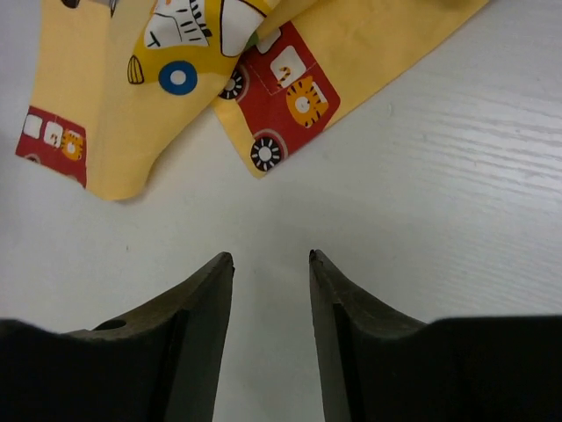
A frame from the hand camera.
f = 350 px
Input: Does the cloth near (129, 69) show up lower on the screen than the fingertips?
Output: no
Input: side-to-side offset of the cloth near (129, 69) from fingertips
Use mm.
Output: left by 67 mm
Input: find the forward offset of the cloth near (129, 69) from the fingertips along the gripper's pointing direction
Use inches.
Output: 3.0 in
